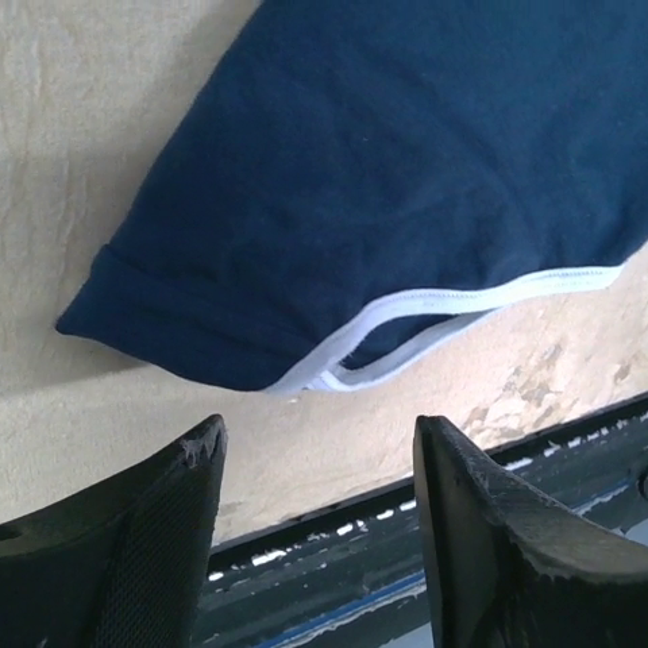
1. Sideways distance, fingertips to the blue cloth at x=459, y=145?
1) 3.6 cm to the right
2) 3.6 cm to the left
1) 3.6 cm to the right
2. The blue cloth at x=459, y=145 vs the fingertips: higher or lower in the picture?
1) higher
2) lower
1) higher
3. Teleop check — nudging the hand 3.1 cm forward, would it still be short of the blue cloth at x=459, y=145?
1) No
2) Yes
2) Yes
